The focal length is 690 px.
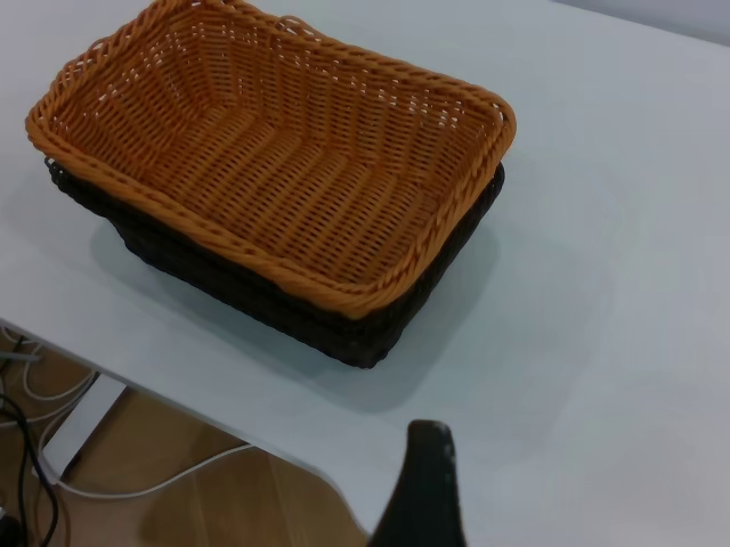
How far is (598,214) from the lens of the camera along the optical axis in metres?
0.593

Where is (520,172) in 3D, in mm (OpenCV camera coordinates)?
(145, -96, 623)

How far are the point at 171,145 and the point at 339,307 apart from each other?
27.9cm

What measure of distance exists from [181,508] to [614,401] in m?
0.933

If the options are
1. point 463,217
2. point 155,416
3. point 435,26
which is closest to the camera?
point 463,217

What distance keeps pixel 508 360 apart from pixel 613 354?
77 millimetres

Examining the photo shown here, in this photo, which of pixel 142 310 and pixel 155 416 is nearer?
pixel 142 310

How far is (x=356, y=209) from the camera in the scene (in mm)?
552

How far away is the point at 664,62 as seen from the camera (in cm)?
69.0

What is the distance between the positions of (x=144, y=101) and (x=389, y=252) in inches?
9.32

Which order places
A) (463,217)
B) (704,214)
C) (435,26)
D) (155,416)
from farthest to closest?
(155,416), (435,26), (704,214), (463,217)

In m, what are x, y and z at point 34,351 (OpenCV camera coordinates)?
(-0.656, 0.146, 1.418)

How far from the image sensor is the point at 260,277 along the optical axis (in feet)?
1.497

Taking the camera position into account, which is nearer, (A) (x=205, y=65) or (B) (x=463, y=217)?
(B) (x=463, y=217)

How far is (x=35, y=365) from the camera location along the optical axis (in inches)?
55.36

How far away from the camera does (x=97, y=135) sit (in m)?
0.539

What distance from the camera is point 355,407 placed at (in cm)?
50.9

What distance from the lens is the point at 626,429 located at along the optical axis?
491 millimetres

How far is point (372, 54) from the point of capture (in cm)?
52.0

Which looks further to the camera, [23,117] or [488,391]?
[23,117]

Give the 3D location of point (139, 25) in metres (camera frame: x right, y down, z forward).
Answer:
(-0.171, -0.199, 0.548)

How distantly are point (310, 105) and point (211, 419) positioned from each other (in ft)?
0.869

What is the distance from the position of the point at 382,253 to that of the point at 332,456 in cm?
15.4
